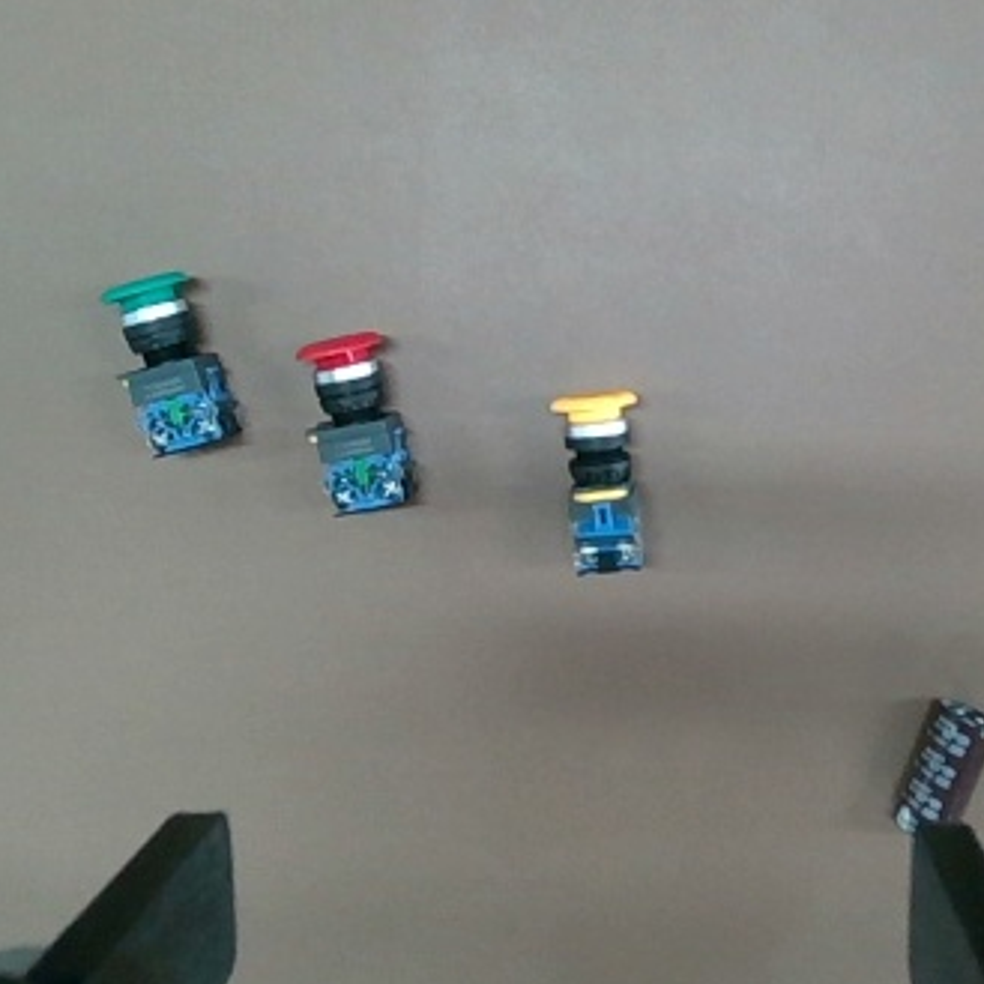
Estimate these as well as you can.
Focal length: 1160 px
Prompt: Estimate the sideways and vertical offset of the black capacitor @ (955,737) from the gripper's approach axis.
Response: It's 0.151 meters to the right and 0.124 meters down.

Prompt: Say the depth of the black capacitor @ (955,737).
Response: I'd estimate 0.532 meters.

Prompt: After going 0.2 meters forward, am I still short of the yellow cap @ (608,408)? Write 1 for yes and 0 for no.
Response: 1

